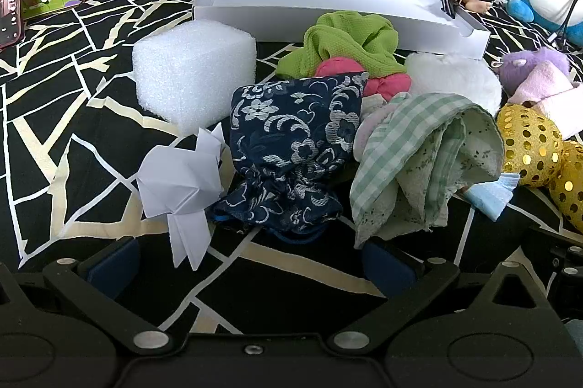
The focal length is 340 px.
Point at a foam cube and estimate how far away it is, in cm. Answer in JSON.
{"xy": [187, 69], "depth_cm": 18.2}
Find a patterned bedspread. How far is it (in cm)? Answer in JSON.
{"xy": [20, 172], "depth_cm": 18.4}
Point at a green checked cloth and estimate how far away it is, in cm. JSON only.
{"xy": [439, 144], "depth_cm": 10.3}
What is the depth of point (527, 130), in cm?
16.9
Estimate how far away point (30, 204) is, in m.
0.17
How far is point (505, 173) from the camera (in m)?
0.17
